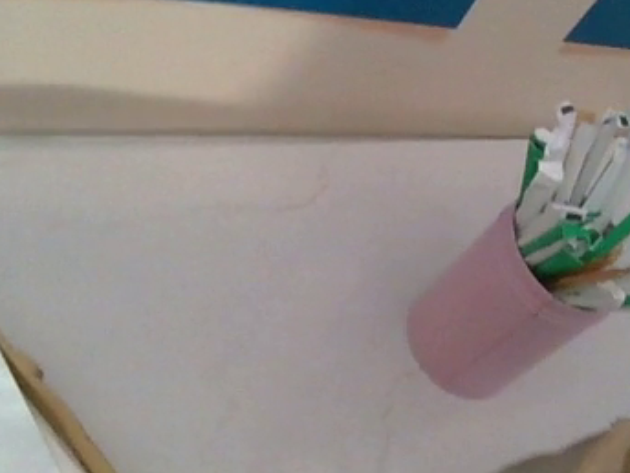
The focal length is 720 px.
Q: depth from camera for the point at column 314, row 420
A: 0.518 m, roughly.
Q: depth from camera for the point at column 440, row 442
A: 0.543 m, roughly.
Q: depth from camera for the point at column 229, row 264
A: 0.564 m, roughly.
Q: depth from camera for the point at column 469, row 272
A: 0.509 m, roughly.
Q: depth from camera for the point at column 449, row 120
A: 0.736 m, roughly.
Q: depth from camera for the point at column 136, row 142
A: 0.597 m, roughly.
